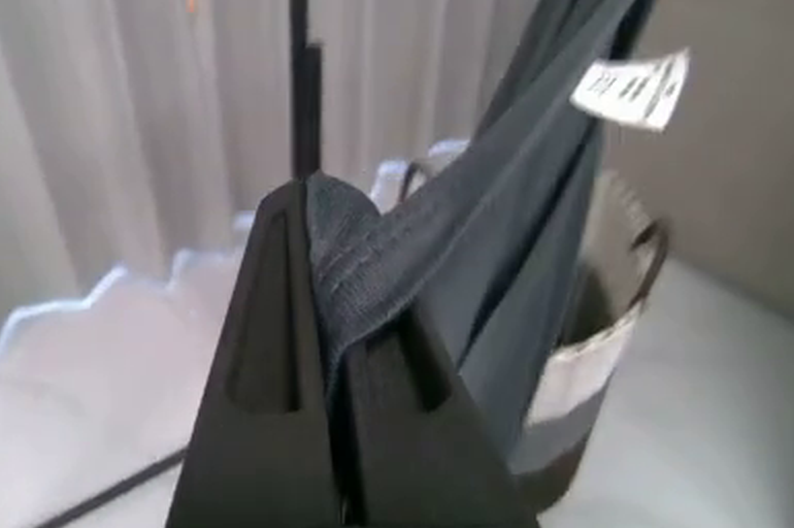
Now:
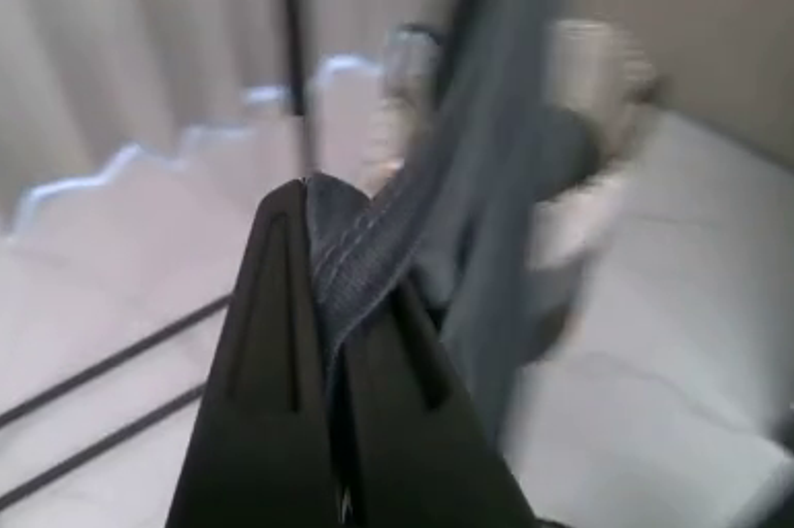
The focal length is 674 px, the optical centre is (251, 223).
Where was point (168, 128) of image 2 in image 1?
[160, 251]
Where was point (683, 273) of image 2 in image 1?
[687, 415]
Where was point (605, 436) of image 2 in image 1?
out of view
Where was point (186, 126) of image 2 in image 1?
[178, 250]
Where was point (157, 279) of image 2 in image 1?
[144, 411]
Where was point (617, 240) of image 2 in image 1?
[617, 379]
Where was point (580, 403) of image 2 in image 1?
out of view
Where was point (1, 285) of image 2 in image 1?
out of view
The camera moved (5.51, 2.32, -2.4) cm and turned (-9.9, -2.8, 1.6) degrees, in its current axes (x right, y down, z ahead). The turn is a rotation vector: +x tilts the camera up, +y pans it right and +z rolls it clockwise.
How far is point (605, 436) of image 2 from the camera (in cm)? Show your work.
Same point in image 1: out of view, so can't triangulate
Estimated depth ≈ 103.1 cm
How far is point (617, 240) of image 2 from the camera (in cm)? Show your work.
Same point in image 1: (617, 379)
Lens distortion: small
Without the rotation = (617, 379) rotated by (9.9, 2.8, -1.6) degrees = (654, 252)
Parallax in x = 654 - 617 = 37 px
Pixels from centre = 654 - 251 = 403 px
Depth = (focal length × move right - pixels from centre × move ahead) / parallax = (674 × 5.51 - 403 × (-2.4)) / 37 = (3713.74 - (-967.2)) / 37 = 4680.94 / 37 = 126.5 cm
